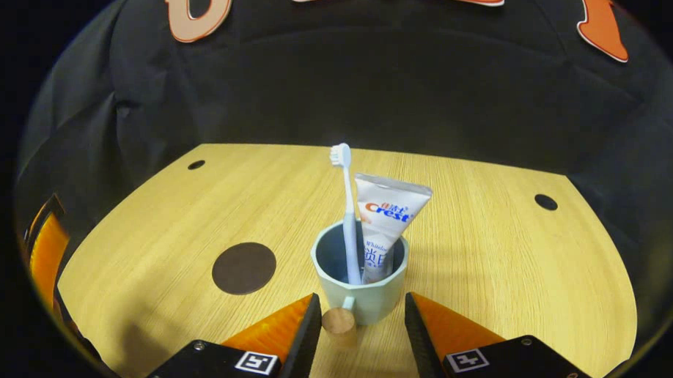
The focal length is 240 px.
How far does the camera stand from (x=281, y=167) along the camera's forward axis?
48.0 cm

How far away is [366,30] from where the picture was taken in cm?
30.7

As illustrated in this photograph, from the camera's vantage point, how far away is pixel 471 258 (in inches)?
9.73

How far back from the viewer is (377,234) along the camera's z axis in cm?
14.0

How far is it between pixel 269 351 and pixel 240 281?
198mm

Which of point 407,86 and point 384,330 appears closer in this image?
point 384,330

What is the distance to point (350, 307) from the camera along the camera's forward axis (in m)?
0.139

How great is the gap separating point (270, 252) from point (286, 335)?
8.08 inches

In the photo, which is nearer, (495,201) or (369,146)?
(495,201)

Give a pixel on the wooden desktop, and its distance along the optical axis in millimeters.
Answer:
[489, 272], 225 millimeters

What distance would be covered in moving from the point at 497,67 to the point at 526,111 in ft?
0.377

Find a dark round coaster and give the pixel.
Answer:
[244, 267]

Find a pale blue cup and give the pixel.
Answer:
[360, 277]

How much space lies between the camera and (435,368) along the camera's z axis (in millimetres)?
58

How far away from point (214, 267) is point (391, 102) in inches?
16.80

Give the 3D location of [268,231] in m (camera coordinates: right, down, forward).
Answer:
(-0.098, 0.068, 0.322)

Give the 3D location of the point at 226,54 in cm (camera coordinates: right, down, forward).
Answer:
(-25.6, -34.2, 40.2)

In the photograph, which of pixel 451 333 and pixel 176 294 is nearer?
pixel 451 333

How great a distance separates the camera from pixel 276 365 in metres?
0.063

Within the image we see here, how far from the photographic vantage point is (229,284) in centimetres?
24.5

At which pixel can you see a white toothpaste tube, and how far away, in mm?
(385, 227), 135 mm

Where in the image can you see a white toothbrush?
(347, 212)

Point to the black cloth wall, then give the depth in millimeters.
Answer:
(401, 88), 380 millimeters
